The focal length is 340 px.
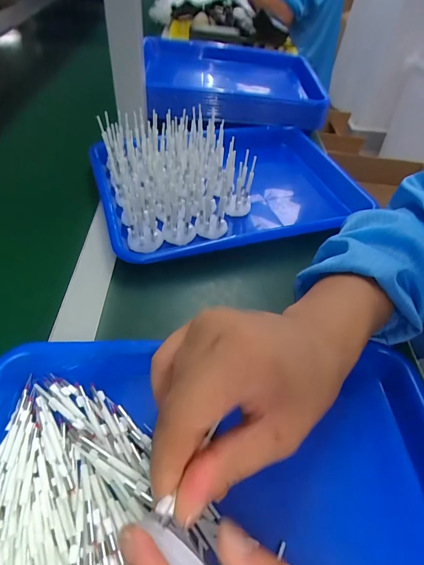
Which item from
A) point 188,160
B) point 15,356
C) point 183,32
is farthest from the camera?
point 183,32

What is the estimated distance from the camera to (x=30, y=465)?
22.4 centimetres

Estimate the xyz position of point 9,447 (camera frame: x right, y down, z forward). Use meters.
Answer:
(-0.136, 0.111, 0.229)

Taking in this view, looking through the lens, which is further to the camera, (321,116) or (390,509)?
(321,116)

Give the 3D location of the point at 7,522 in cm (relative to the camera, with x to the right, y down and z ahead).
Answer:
(-11.9, 14.0, 19.9)

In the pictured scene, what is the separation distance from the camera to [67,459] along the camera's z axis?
0.756ft

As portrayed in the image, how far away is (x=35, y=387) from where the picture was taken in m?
0.27

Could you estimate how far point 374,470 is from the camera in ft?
0.93

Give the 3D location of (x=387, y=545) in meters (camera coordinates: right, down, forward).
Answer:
(0.130, 0.195, 0.254)

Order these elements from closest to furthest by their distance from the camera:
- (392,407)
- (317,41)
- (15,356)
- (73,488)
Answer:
1. (73,488)
2. (15,356)
3. (392,407)
4. (317,41)

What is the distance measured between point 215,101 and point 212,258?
29.1 cm

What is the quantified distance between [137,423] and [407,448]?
0.728 feet

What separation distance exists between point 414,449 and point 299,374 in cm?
19.0

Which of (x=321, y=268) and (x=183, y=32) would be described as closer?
(x=321, y=268)

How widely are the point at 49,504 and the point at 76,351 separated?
0.10 m

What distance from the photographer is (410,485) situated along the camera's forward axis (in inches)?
10.72

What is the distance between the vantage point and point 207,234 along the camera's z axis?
1.296ft

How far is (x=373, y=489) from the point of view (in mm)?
278

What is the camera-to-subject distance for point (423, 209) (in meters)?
0.31

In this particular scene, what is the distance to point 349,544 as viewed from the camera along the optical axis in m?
0.26

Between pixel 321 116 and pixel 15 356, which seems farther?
pixel 321 116

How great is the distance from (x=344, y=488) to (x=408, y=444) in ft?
0.21

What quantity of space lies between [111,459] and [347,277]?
0.21 meters
